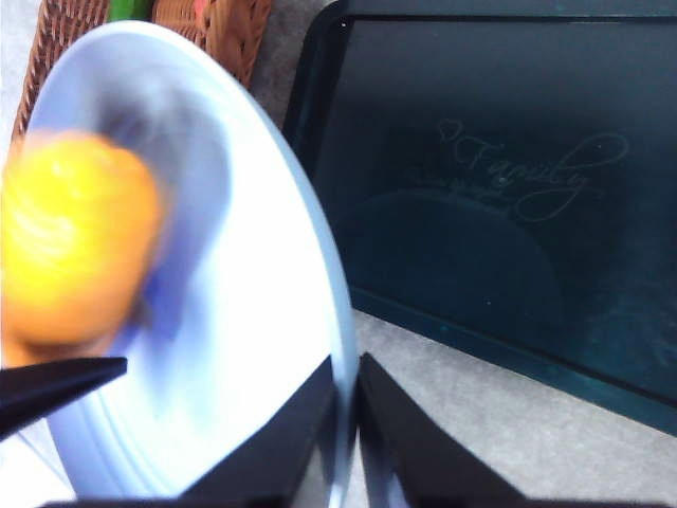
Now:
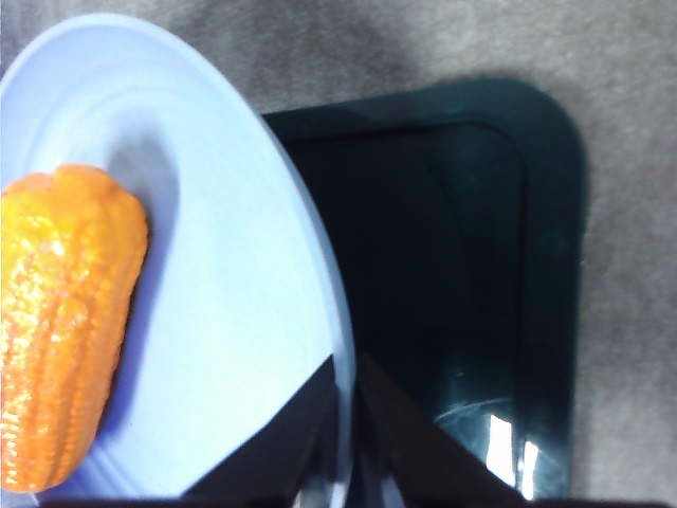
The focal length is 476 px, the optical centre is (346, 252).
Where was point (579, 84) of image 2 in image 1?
out of view
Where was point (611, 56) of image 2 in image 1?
out of view
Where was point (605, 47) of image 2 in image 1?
out of view
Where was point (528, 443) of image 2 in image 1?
out of view
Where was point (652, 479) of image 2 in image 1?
out of view
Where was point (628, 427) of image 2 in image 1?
out of view
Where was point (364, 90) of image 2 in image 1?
out of view
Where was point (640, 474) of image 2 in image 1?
out of view
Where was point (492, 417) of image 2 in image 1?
out of view
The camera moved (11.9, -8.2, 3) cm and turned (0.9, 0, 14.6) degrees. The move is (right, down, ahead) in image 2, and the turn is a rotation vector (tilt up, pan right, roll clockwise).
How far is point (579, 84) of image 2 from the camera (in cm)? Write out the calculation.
Same point in image 1: out of view, so can't triangulate
Depth by eye ~ 11.5 cm
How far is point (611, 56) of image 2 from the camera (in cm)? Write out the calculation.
Same point in image 1: out of view, so can't triangulate
Depth by eye ~ 11.1 cm
